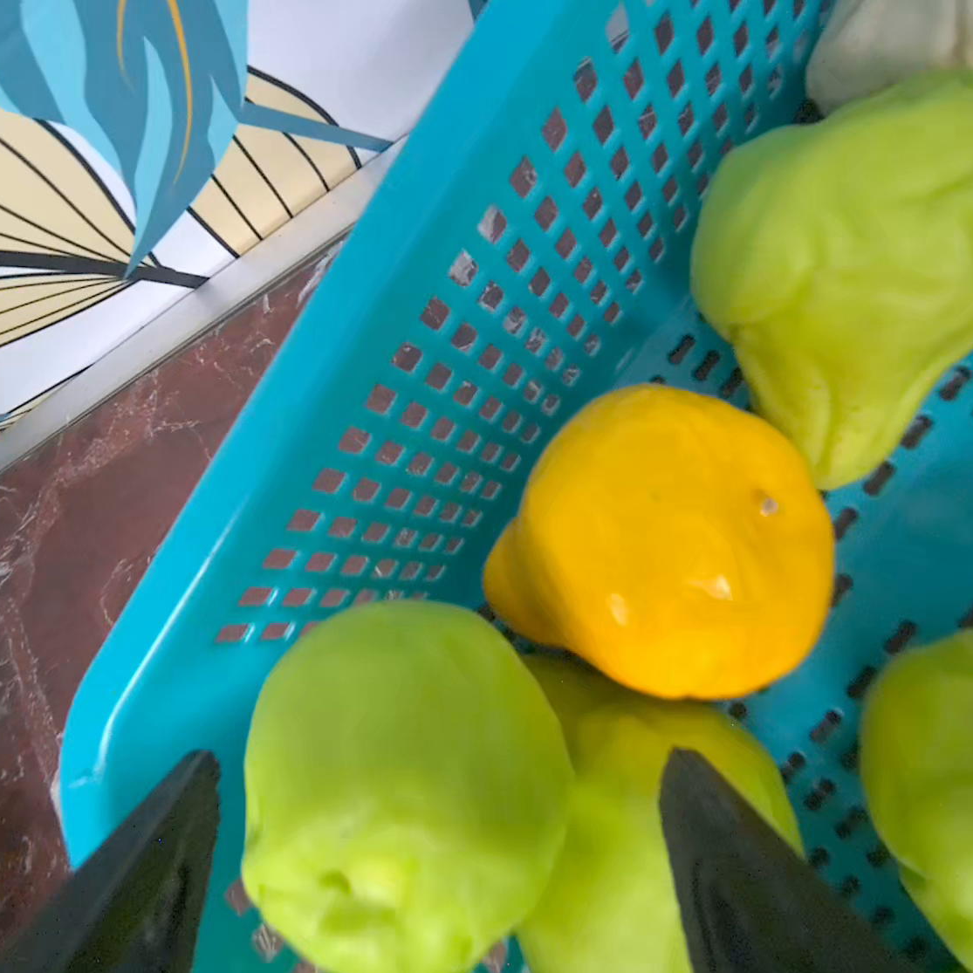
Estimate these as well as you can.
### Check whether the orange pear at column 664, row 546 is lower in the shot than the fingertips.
no

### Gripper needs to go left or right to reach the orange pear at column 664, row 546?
right

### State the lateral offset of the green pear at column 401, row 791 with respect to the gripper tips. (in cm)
0.7 centimetres to the left

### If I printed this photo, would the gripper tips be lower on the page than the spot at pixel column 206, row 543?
yes

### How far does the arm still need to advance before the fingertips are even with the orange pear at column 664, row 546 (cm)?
4.0 centimetres

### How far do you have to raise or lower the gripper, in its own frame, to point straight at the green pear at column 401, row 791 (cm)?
0.5 centimetres down

